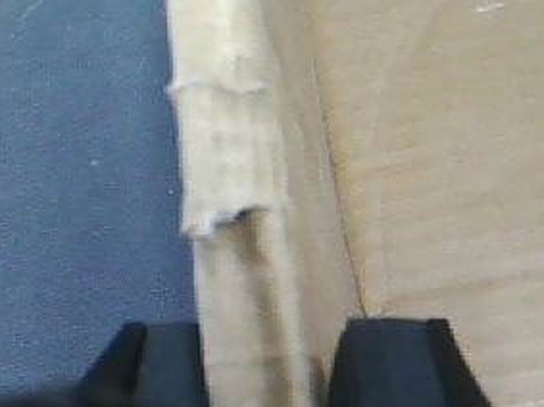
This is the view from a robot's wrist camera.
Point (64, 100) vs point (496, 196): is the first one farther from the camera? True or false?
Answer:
true
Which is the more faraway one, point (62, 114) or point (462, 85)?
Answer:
point (62, 114)
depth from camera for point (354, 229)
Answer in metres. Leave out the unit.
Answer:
0.290
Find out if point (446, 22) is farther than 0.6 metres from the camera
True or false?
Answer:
false
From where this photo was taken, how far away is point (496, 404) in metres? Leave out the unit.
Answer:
0.268
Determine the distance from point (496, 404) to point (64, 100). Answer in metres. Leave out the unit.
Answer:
0.378
